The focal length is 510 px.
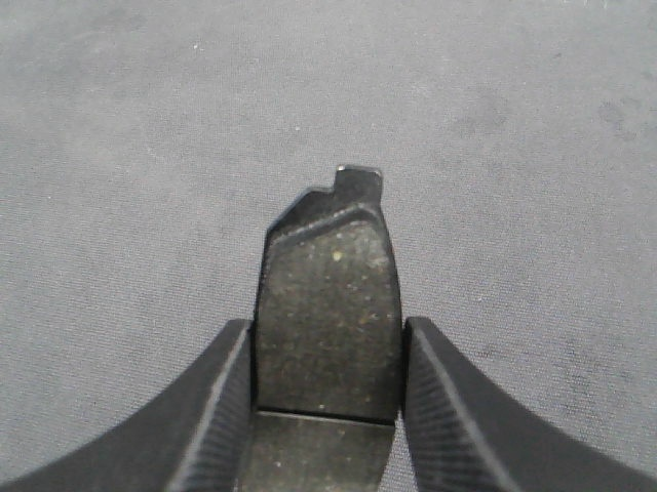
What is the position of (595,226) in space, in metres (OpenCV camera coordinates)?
(0.204, -0.002, 0.392)

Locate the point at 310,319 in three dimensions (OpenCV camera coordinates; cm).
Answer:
(-0.4, 2.1, 11.5)

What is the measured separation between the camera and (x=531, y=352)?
348 millimetres

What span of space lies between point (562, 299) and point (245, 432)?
0.316m

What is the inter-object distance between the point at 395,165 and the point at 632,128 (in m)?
0.203

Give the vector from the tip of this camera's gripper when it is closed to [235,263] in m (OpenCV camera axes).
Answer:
(-0.077, -0.001, 0.293)

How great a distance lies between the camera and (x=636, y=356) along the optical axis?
1.111 ft

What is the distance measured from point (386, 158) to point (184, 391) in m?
0.385

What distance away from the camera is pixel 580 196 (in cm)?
40.8

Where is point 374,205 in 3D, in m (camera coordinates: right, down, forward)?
(0.010, -0.005, 0.117)

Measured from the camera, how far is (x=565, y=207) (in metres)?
0.404

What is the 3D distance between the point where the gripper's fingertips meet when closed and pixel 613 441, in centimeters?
28.0

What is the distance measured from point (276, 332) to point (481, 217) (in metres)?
0.324

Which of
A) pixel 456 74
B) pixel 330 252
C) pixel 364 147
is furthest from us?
pixel 456 74

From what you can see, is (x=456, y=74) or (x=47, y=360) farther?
(x=456, y=74)

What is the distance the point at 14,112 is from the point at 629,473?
632 millimetres

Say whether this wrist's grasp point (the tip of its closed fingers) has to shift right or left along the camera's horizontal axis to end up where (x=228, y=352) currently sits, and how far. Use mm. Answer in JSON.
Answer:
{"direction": "left", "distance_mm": 20}

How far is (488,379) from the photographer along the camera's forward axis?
0.291ft

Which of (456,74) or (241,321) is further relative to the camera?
(456,74)

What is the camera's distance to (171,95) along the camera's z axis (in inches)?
20.85

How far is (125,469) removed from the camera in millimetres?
63

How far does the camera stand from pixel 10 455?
0.357 meters

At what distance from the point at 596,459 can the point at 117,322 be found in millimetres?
392

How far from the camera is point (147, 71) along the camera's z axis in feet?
1.824

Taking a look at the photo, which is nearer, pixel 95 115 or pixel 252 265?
pixel 252 265

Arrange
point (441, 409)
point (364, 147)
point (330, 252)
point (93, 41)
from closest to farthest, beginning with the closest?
point (441, 409), point (330, 252), point (364, 147), point (93, 41)

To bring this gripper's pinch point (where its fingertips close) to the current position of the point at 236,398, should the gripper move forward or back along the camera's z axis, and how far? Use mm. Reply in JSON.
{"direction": "back", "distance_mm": 21}
